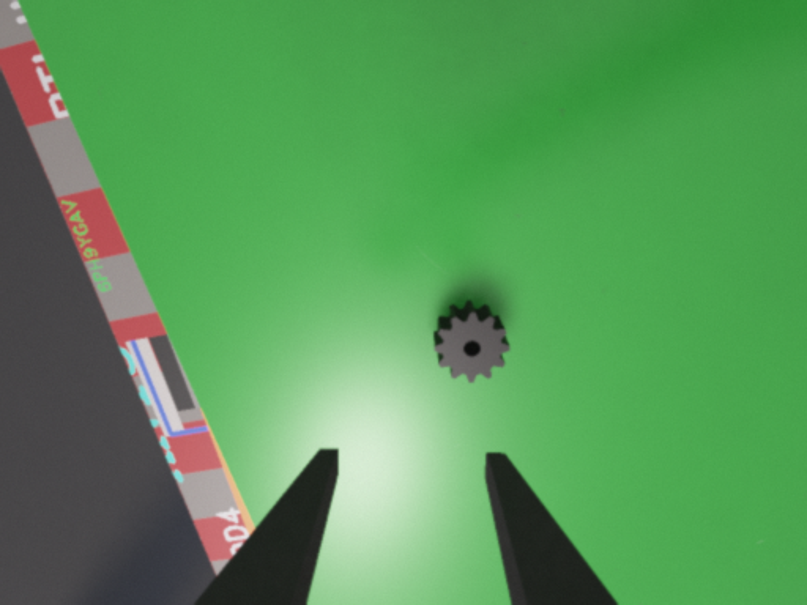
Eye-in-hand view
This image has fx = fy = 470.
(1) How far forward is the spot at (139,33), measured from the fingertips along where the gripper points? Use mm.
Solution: 90 millimetres.
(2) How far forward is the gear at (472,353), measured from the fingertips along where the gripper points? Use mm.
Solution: 78 millimetres.
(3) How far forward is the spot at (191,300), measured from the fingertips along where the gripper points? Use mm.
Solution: 93 millimetres.
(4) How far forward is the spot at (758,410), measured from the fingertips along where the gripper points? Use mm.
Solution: 91 millimetres.
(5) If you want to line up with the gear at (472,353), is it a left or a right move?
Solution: Right, as far as I can tell.
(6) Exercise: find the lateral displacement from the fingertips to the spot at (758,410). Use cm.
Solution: 15.0 centimetres right to line up with the spot at (758,410).
